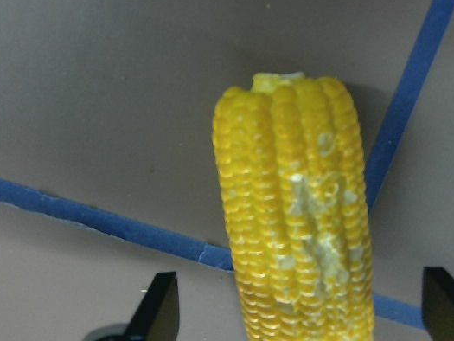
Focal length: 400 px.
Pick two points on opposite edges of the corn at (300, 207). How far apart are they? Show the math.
Real span ≈ 4.9 cm
Edge pixels: (225, 214), (365, 202)
Apparent span = sqrt((365 - 225)^2 + (214 - 202)^2) = 141 px
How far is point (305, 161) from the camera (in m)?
0.12
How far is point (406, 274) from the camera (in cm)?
18.2
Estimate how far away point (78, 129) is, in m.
0.17
